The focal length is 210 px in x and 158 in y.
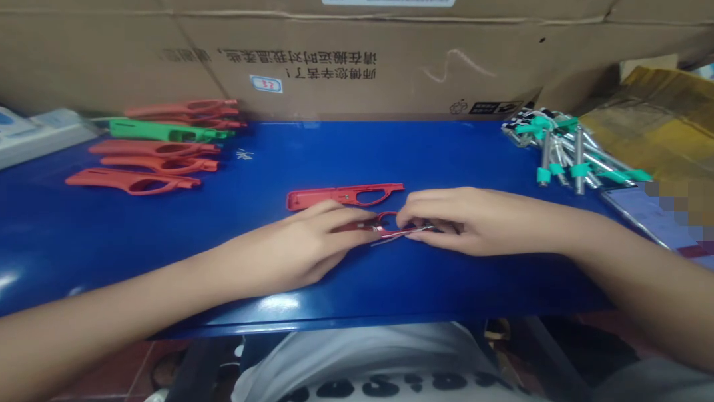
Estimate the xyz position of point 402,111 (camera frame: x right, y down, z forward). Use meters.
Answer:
(0.081, -0.210, 0.368)

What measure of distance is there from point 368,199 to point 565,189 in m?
0.29

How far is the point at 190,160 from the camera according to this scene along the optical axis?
12.16 inches

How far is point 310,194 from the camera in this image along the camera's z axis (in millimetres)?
279

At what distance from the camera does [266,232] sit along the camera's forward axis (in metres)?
0.17

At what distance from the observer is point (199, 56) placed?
0.28 meters

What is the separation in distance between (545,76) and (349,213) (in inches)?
16.91

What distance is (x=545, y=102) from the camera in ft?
1.20

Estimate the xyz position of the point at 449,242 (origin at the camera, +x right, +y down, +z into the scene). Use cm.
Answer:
(8.5, 4.9, 19.3)

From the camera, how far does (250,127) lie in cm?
38.3

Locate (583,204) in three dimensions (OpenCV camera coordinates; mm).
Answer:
(316, 5, 287)

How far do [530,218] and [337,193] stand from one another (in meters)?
0.20

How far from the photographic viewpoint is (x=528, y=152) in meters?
0.36

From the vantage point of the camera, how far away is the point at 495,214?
0.533ft

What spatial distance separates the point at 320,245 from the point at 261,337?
353mm

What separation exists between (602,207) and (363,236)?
337 millimetres

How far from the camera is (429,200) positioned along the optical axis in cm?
19.1
